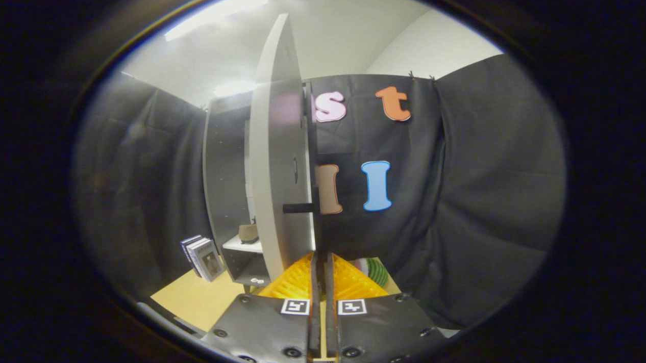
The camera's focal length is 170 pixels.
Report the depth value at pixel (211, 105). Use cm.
The camera is 43.4 centimetres from pixel (211, 105).
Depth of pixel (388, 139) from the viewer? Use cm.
Estimated at 79.7 centimetres.
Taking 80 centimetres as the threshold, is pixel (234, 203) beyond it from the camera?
No
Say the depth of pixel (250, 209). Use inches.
I'd estimate 30.7 inches.
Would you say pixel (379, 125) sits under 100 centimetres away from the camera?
Yes
